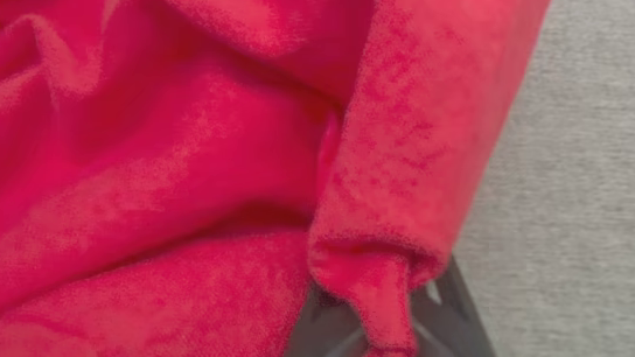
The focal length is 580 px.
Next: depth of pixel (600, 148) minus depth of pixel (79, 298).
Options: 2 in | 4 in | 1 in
1 in
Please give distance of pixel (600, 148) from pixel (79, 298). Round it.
5 in
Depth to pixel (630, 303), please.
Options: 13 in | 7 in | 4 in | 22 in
4 in
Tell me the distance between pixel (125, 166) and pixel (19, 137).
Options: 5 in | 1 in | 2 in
1 in
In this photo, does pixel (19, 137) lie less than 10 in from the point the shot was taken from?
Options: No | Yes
Yes
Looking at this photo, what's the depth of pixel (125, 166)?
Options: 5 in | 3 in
5 in
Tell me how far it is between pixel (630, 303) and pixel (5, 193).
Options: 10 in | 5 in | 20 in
5 in
